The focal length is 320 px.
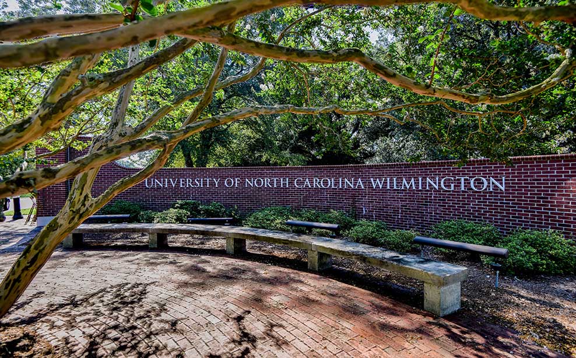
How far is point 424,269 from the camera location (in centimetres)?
399

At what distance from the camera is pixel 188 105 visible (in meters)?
8.00

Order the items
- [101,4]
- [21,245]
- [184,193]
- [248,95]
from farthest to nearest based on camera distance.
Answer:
[248,95] > [184,193] > [21,245] > [101,4]

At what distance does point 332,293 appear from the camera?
176 inches

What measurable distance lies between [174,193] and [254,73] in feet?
26.3

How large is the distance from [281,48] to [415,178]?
6551mm

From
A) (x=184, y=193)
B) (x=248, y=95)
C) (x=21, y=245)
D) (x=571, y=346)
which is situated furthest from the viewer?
(x=248, y=95)

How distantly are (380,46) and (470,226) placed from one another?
10.2 metres

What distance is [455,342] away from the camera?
318 centimetres

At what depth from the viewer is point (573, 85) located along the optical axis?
523 cm

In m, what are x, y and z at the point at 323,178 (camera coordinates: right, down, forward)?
(1.12, -0.01, 10.03)

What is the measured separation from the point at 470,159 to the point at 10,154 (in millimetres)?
8819

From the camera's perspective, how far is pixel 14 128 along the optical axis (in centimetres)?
238

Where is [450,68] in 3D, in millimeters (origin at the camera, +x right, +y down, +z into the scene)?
(2219, -1510, 4328)

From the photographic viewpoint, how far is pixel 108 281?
17.0 ft

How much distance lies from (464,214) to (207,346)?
640 cm

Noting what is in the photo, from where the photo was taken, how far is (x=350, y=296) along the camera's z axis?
437 cm

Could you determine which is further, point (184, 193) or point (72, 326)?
point (184, 193)

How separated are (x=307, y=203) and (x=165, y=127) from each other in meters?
6.18

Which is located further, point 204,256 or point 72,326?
point 204,256

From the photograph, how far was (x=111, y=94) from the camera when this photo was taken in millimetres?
7539

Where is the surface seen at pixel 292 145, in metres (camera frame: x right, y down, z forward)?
(0.22, -1.51, 14.27)

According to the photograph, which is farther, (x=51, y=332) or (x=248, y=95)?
(x=248, y=95)
